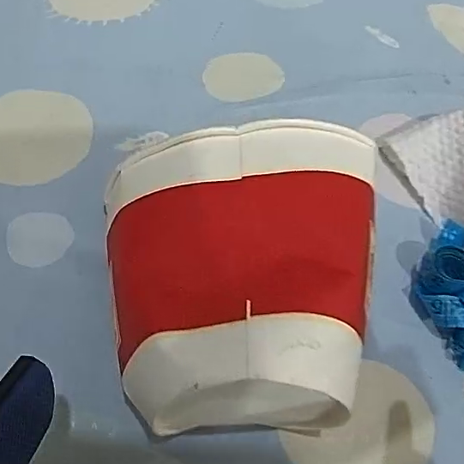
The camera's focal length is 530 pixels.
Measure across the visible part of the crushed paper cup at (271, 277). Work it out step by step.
Actual span ~ 6.9 cm
Edges: (110, 280), (370, 276)
Apparent span = sqrt((370 - 110)**2 + (280 - 276)**2) = 260 px
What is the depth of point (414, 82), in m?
0.23
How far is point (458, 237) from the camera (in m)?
0.17
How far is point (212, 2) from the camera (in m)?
0.25
